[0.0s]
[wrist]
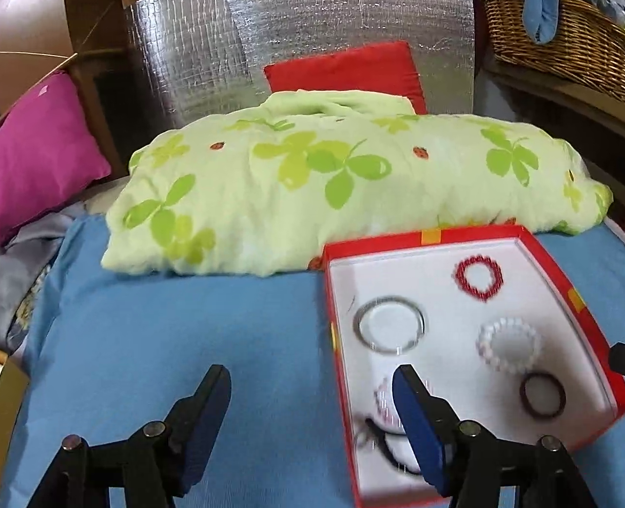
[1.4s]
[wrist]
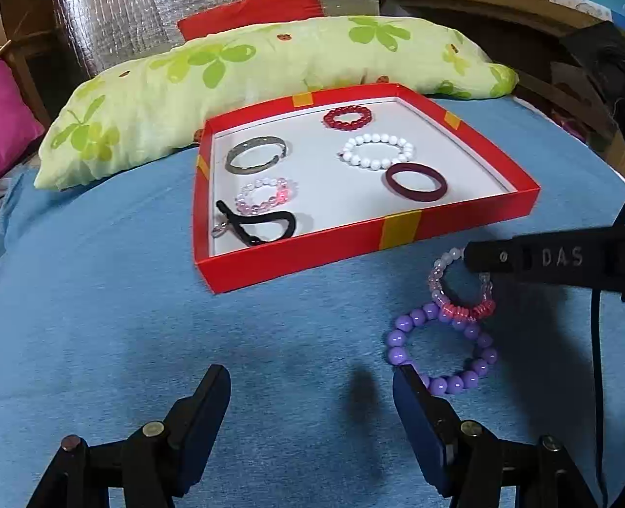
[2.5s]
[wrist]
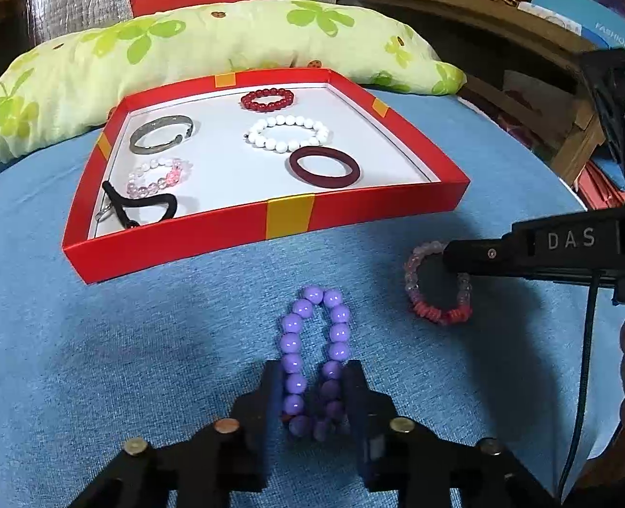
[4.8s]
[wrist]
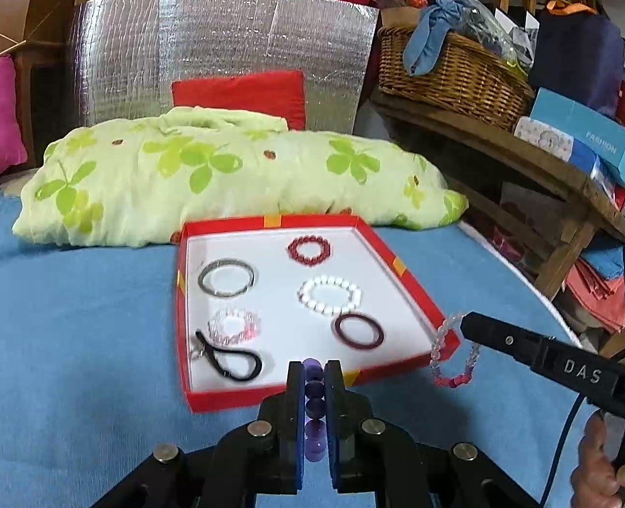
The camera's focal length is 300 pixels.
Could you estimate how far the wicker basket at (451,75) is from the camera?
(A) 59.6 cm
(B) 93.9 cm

(A) 59.6 cm

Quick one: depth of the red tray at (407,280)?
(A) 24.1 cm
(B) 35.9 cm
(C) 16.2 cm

(B) 35.9 cm

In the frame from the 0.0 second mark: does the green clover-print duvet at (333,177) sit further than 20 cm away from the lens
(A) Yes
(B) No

(A) Yes

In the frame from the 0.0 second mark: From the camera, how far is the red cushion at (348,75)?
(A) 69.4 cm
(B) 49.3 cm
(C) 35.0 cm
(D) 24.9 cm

(A) 69.4 cm

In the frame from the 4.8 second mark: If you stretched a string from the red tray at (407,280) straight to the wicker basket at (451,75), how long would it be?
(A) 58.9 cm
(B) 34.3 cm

(A) 58.9 cm

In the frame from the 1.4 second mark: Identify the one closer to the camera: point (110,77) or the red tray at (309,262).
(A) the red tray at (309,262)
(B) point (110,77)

(A) the red tray at (309,262)

